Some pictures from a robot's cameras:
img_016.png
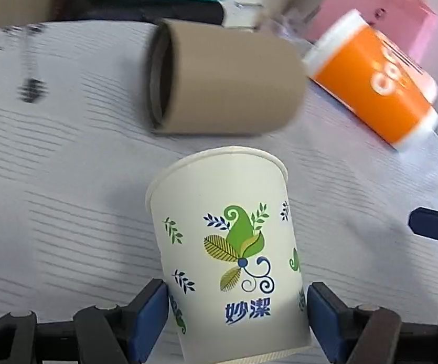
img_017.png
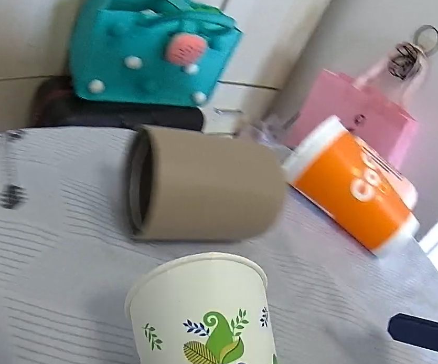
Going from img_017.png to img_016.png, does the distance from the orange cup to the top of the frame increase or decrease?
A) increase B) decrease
B) decrease
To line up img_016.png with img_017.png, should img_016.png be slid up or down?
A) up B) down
B) down
